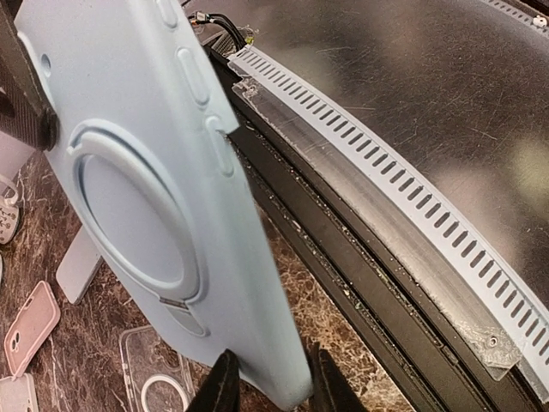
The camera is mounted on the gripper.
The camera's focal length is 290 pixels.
- which of pixel (431, 303) and pixel (251, 130) does the camera see from farther away
Answer in JSON.
- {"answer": "pixel (251, 130)"}
- Please determine whether pixel (472, 177) is closer to the camera than pixel (456, 384). Answer in JSON.
- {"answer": false}
- Depth to pixel (162, 190), please. (Unit: millimeters) Answer in JSON.
- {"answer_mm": 62}
- Is pixel (227, 266) more in the foreground than pixel (367, 134)? Answer in JSON.
- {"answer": true}
- How far is pixel (227, 266) from pixel (367, 134), in millimeters? Answer in JSON.
- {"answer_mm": 241}
